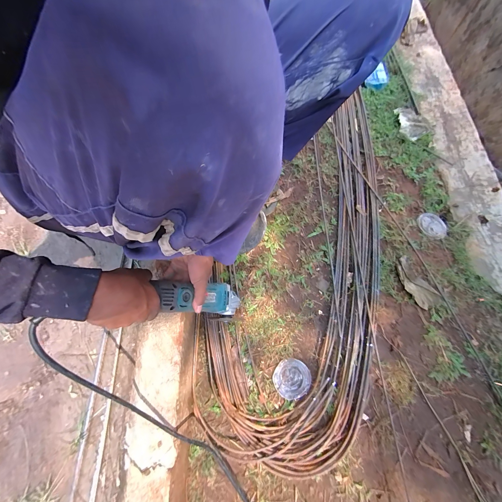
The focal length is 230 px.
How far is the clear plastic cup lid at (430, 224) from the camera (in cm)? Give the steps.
Endpoints: (418, 226), (447, 226)
Physical size ≈ 9.2 cm
Size in the image = 447 - 418 = 29 px
Depth = focal length · physical size / size in the image = 230 · 9.2 / 29 = 73.0 cm
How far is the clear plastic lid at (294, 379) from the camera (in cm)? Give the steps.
Endpoints: (291, 358), (291, 400)
Physical size ≈ 10.6 cm
Size in the image = 400 - 358 = 42 px
Depth = focal length · physical size / size in the image = 230 · 10.6 / 42 = 58.0 cm
